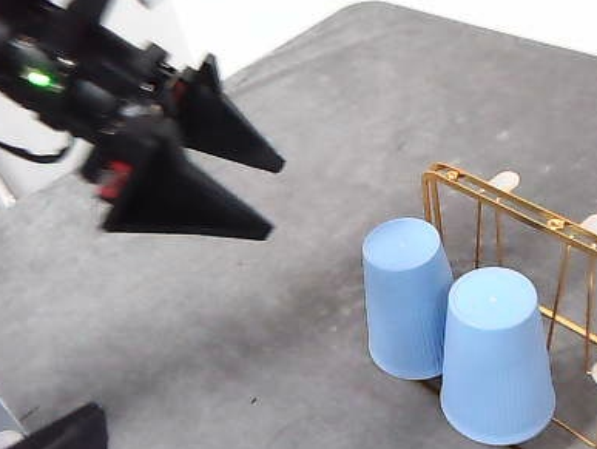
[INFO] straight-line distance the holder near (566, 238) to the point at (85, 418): 369 mm
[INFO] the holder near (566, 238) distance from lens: 425 mm
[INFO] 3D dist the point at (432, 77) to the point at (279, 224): 319 mm
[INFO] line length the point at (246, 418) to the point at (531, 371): 256 mm
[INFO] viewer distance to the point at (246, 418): 588 mm
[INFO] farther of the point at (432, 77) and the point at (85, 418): The point at (432, 77)
